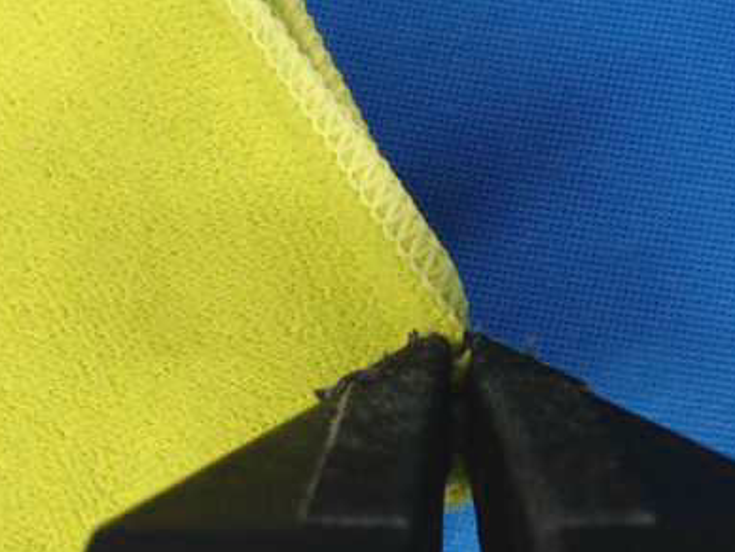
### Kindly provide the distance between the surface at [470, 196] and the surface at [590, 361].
around 1.5 in

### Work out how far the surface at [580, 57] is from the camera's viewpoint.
around 9.3 in

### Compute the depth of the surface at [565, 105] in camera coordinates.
around 9.2 in

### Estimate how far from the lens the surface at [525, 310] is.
around 9.0 in

